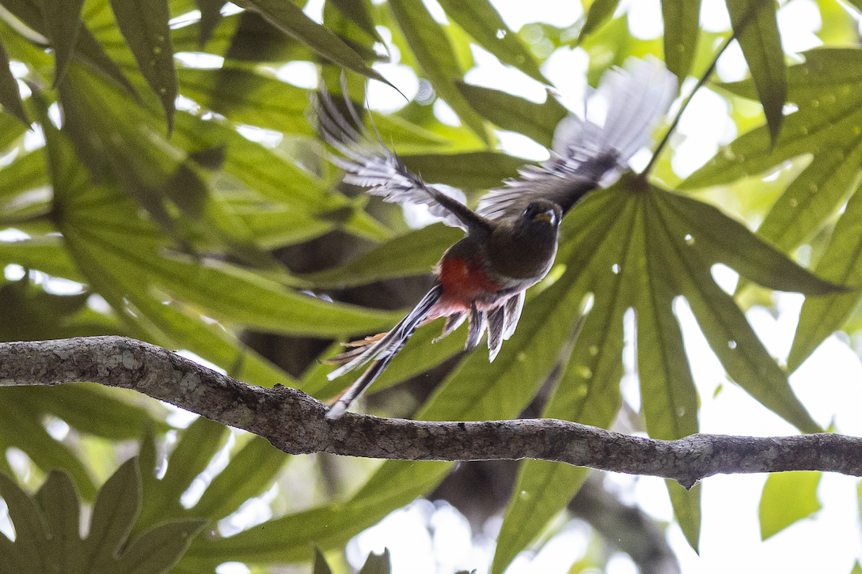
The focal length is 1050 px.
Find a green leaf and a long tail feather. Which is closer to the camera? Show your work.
Green leaf: pixel (537, 352), depth ≈ 85.6 cm
Long tail feather: pixel (381, 352), depth ≈ 62.4 cm
Depths: 62.4 < 85.6
Closer to the camera: long tail feather
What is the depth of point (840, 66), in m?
0.857
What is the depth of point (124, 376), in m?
0.571
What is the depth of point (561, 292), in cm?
84.6
